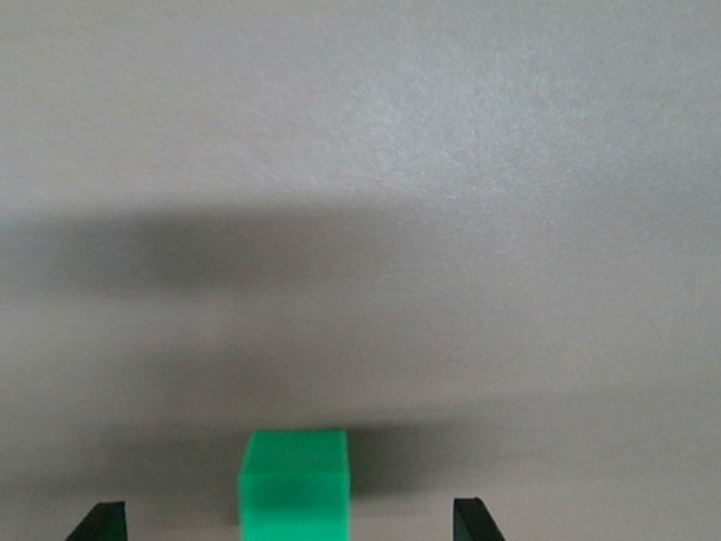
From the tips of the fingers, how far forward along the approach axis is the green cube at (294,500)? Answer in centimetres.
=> 1.0 cm
